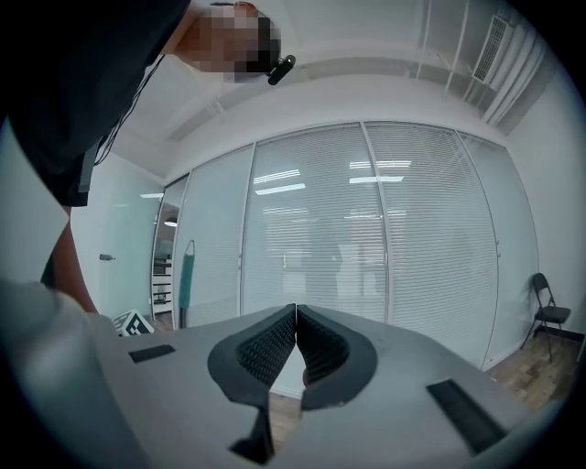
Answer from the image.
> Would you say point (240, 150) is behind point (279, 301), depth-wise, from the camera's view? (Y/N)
Y
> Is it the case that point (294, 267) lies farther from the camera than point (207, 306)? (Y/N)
N
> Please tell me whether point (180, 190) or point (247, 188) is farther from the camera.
point (180, 190)
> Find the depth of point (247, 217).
111.3 centimetres
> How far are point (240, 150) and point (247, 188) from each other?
56.8 centimetres
